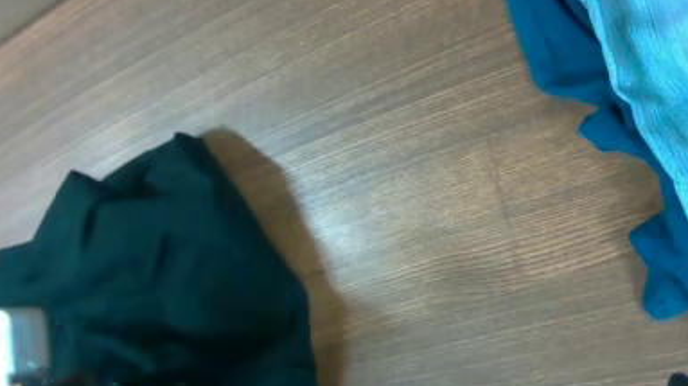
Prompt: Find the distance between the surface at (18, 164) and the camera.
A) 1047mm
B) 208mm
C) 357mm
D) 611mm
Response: D

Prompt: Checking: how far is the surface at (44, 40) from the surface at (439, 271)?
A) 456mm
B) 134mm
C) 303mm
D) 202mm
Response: A

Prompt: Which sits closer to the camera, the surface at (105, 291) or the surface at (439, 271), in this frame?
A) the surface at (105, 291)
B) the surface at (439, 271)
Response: B

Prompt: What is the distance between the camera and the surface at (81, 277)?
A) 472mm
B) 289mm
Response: A

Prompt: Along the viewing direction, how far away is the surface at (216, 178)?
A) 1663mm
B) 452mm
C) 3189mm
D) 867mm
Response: B

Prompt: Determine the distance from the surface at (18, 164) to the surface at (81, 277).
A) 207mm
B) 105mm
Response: A

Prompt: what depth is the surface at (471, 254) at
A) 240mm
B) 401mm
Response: B

